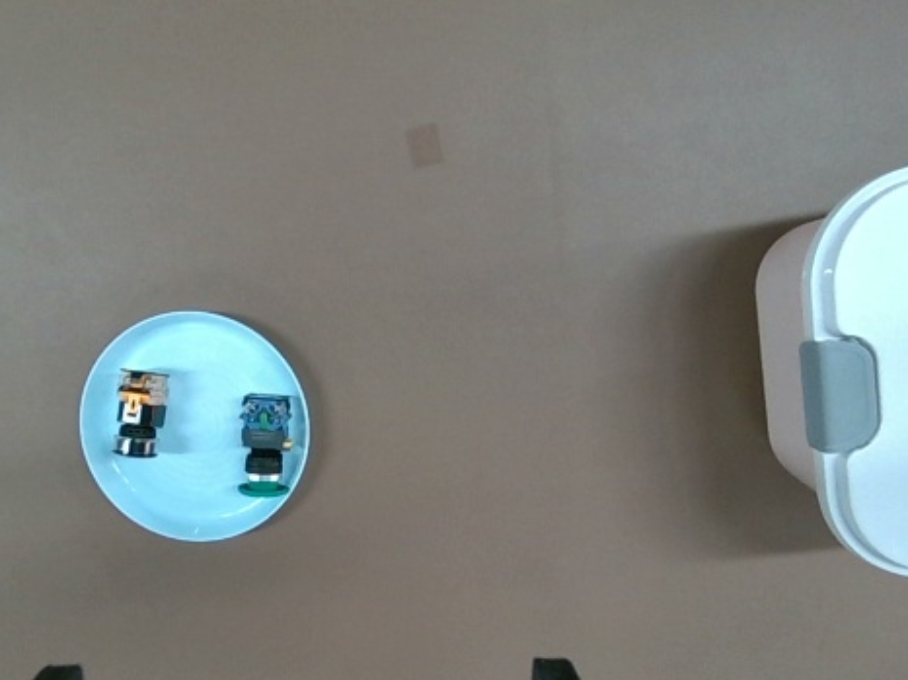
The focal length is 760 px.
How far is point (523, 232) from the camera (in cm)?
57.0
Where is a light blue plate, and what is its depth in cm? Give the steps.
Location: (180, 493)
Edge pixels: (80, 426), (308, 426)
Span in pixels = 308 - 80 = 228 px
Actual span ≈ 18.5 cm
Depth = focal length × actual span / span in pixels = 760 × 18.5 / 228 = 61.7 cm
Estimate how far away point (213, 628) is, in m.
0.637
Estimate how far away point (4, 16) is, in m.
0.576
